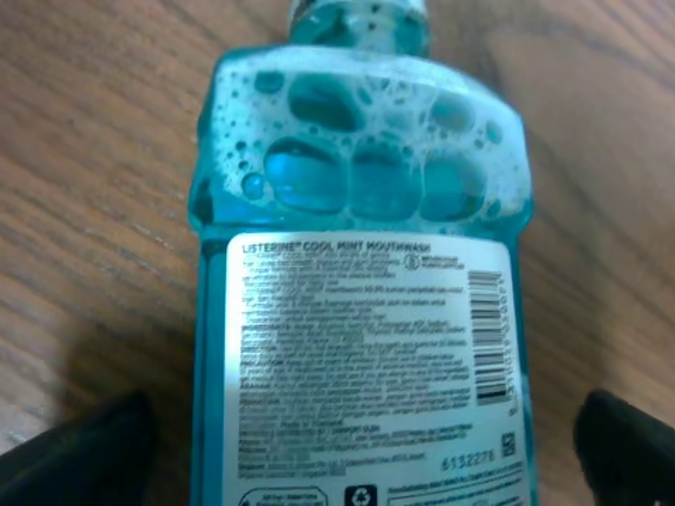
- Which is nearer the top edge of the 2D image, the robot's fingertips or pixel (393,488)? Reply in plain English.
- The robot's fingertips are nearer the top of the 2D image than pixel (393,488).
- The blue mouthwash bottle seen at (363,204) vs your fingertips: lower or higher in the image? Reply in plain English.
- In the image, the blue mouthwash bottle seen at (363,204) appears higher than the fingertips.
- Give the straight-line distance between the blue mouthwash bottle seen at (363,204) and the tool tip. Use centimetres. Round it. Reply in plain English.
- The blue mouthwash bottle seen at (363,204) sits 4 cm from the gripper's fingertips.
